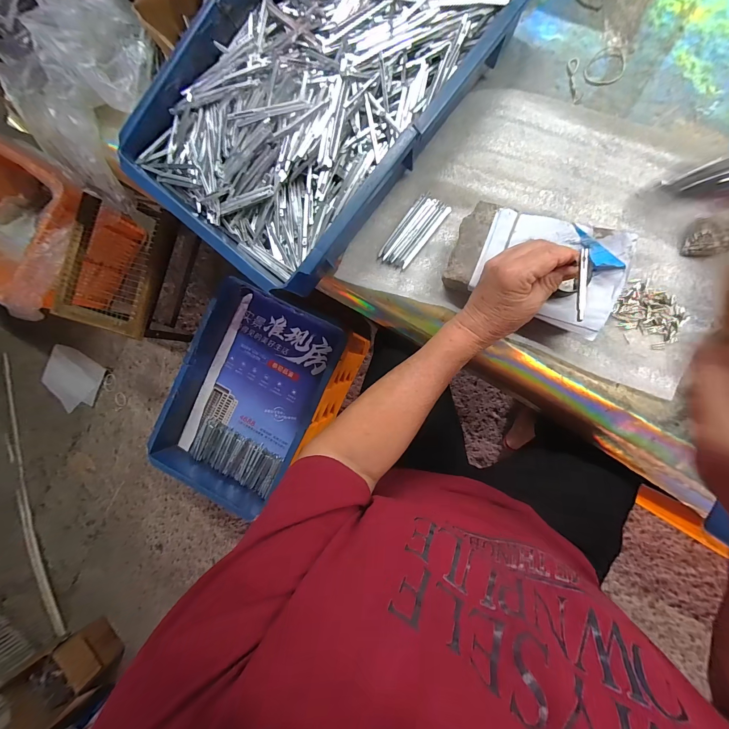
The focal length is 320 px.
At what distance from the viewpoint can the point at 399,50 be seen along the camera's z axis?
345 mm

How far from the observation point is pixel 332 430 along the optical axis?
30.2 centimetres

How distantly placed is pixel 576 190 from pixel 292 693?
47.6 centimetres

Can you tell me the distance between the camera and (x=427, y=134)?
0.386 meters

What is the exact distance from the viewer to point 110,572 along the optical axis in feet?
3.182

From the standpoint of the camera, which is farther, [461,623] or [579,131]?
[579,131]

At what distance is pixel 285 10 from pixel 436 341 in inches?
16.13

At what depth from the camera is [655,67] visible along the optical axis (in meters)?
0.346

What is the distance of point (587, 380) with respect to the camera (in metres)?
0.358

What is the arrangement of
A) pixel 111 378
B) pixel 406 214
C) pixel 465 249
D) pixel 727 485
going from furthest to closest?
1. pixel 111 378
2. pixel 406 214
3. pixel 465 249
4. pixel 727 485

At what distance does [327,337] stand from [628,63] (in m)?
0.561

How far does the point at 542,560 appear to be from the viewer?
0.795 feet

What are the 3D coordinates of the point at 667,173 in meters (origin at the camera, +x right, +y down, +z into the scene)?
(0.323, -0.204, 0.341)

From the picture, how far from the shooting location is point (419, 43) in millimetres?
345

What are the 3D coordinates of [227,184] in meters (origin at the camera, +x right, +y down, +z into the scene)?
(-0.162, -0.213, 0.378)

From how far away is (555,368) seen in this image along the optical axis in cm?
36.3

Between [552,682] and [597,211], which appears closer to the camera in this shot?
[552,682]

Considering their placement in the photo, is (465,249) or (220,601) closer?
(220,601)

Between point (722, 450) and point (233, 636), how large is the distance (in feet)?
0.865

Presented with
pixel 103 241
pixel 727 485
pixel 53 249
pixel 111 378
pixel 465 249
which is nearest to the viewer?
pixel 727 485

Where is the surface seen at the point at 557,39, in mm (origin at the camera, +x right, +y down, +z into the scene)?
(220, -370, 363)

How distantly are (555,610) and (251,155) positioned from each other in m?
0.507

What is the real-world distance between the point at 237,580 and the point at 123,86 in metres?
0.621
